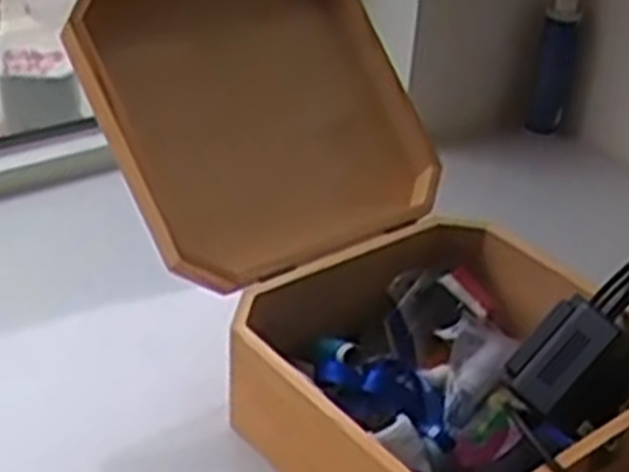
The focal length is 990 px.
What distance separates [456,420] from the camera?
2.114 ft

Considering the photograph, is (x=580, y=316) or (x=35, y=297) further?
(x=35, y=297)

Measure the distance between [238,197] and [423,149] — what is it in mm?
155

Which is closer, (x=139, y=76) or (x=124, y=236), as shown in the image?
(x=139, y=76)

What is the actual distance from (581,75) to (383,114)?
1.189ft

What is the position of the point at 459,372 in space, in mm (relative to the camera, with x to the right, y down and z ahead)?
(102, 96, 693)

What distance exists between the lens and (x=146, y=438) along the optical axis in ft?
3.05

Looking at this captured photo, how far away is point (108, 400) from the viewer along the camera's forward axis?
0.93 meters

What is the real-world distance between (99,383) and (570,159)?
0.59 m

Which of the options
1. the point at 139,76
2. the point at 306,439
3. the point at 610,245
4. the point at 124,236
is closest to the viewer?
the point at 306,439

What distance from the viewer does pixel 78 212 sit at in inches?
33.72

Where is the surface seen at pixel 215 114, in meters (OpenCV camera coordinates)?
(-0.077, -0.095, 0.788)

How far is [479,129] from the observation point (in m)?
1.25

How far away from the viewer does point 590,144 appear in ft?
3.64

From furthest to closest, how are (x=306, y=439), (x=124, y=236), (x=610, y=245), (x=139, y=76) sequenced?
(x=610, y=245), (x=124, y=236), (x=139, y=76), (x=306, y=439)

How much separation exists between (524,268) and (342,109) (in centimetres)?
19.8

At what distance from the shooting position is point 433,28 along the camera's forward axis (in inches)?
48.02

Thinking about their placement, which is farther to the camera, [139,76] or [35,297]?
[35,297]

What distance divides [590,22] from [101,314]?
1.923 ft

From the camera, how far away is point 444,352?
0.71 meters

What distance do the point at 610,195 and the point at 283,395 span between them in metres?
0.67

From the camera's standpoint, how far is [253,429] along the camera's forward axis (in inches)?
25.79

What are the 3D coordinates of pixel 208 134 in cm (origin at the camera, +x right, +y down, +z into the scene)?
(-8.1, -7.9, 78.1)
